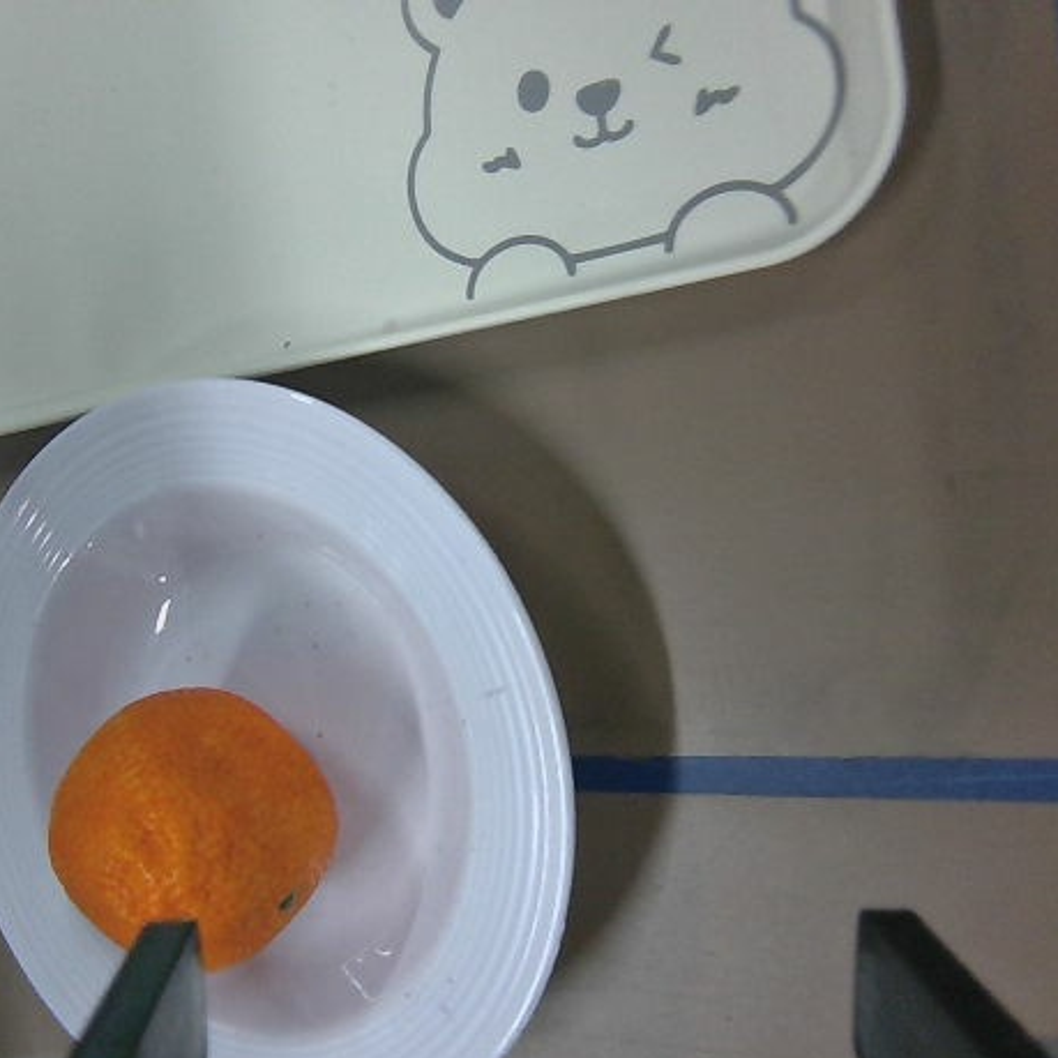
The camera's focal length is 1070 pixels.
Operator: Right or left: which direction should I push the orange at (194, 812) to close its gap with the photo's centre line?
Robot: Right.
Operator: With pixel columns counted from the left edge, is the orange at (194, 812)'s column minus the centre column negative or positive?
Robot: Negative.
